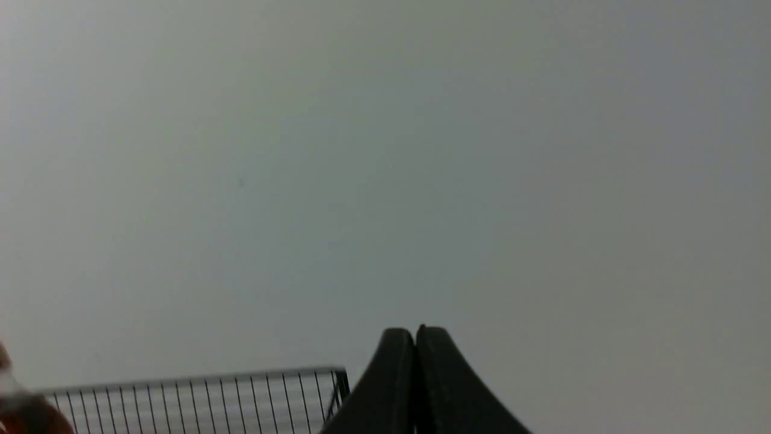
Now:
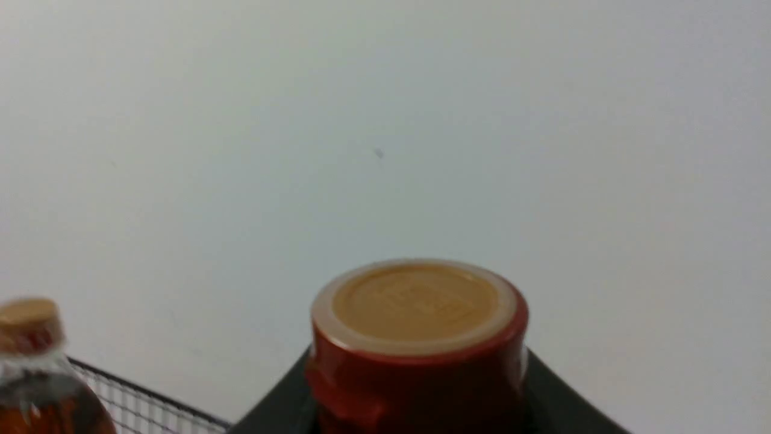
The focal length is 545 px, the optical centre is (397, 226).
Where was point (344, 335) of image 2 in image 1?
moved
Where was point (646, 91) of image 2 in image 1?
[393, 100]
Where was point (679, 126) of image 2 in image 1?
[421, 116]
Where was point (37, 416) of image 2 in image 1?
out of view
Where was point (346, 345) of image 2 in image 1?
moved
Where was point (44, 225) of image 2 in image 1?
out of view
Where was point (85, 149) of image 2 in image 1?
out of view
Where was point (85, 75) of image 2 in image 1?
out of view
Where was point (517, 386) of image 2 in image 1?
on the gripper
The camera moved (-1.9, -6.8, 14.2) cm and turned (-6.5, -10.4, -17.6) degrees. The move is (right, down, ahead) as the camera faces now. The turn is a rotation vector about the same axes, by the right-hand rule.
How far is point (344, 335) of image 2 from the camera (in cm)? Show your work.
Match in image 1: it moved, so can't triangulate
Depth: about 8.7 cm
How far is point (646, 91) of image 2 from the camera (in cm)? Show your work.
Match in image 1: (393, 100)
Lens distortion: small
Without the rotation = (393, 100) rotated by (6.5, 10.4, 17.6) degrees = (544, 51)
Disparity in x = 544 - 646 = -102 px
Pixels from centre = 544 - 397 = 147 px
Depth = (focal length * move right - pixels from centre * move ahead) / disparity = (545 * (-1.9) - 147 * 14.2) / (-102) = (-1035.5 - 2087.4) / (-102) = -3122.9 / (-102) = 30.6 cm
